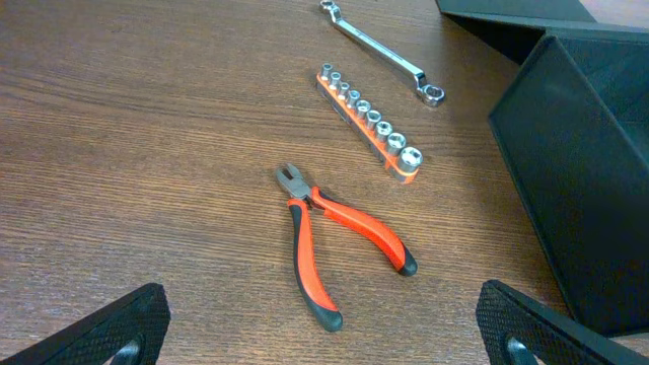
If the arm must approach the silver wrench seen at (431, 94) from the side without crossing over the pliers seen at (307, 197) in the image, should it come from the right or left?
Right

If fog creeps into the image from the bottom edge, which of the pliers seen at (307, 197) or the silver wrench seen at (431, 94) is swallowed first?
The pliers

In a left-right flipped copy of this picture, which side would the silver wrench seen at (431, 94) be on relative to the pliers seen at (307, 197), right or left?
Left

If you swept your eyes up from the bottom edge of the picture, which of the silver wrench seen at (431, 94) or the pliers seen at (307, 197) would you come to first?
The pliers

